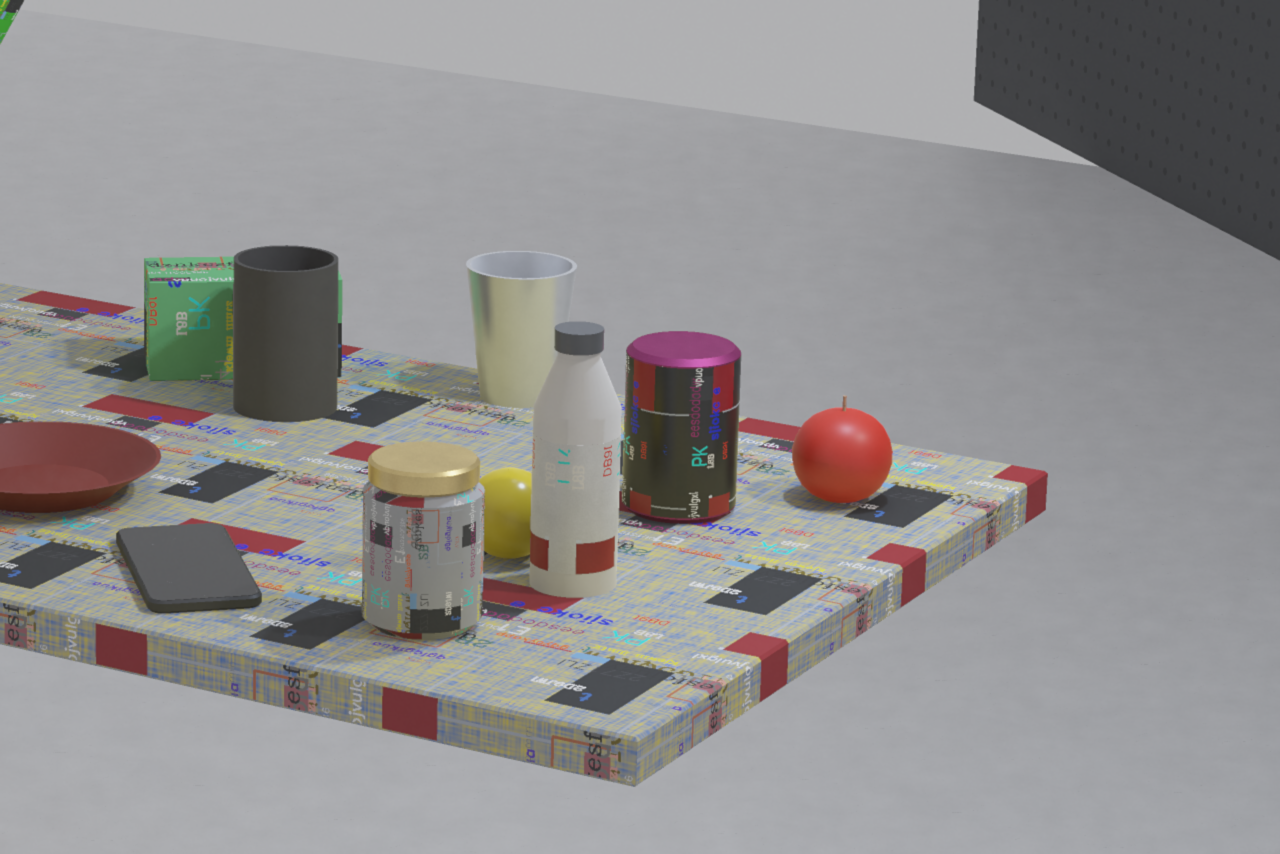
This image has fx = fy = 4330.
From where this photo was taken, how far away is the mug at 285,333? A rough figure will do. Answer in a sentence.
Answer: I'd estimate 295 cm.
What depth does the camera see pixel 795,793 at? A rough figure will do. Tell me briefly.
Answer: Approximately 459 cm.
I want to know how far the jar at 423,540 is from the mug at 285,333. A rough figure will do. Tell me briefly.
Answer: 45 cm or so.
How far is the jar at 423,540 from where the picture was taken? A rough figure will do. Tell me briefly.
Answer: Looks like 253 cm.
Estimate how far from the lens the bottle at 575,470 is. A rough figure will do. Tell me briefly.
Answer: 261 cm, roughly.
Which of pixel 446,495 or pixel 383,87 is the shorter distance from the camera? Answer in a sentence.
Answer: I'd say pixel 446,495.
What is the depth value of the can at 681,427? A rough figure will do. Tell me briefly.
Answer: Somewhere near 276 cm.
